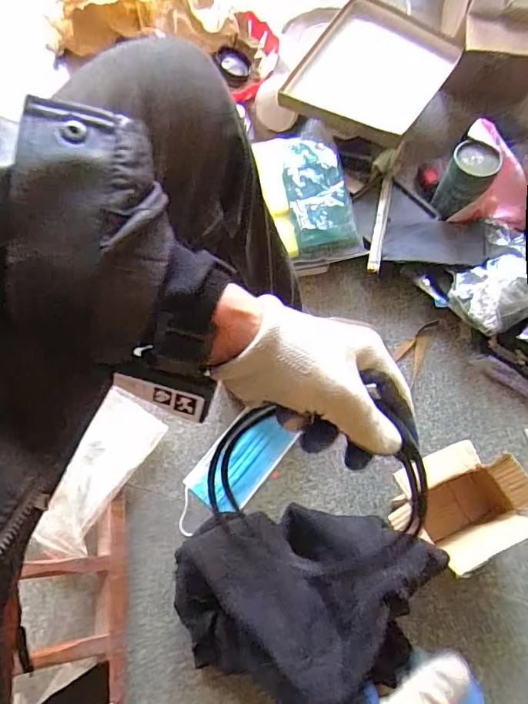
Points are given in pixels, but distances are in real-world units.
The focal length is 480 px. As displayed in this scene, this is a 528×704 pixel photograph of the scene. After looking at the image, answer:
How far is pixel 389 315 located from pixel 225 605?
477 millimetres

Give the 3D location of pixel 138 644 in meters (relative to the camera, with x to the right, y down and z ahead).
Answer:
(-0.164, 0.383, 0.630)

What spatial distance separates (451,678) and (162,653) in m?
0.450

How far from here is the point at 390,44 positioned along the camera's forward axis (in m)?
0.814

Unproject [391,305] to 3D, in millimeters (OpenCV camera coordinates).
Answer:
(203, -74, 767)

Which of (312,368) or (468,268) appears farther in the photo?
(468,268)

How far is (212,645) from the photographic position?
600 mm

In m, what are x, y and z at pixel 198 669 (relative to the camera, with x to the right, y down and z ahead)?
(-0.084, 0.412, 0.623)

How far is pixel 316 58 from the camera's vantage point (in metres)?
0.830

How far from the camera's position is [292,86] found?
0.812 m

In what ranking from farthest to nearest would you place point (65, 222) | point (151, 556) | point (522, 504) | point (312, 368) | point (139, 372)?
point (151, 556) > point (522, 504) > point (139, 372) > point (312, 368) > point (65, 222)

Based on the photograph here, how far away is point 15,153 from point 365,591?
0.466 m

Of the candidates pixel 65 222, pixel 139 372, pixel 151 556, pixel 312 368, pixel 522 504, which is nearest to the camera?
pixel 65 222

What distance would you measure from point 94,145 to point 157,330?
0.104 metres

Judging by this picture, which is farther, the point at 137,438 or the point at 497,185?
the point at 497,185

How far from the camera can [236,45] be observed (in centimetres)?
86.8

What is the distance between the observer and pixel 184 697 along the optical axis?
61.0 centimetres

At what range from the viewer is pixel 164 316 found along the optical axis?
27.6 cm

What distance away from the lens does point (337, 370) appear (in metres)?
0.287

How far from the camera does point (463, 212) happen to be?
29.78 inches

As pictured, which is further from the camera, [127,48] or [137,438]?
[137,438]

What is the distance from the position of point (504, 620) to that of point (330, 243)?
0.579m

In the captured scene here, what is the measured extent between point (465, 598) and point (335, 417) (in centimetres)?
51.1
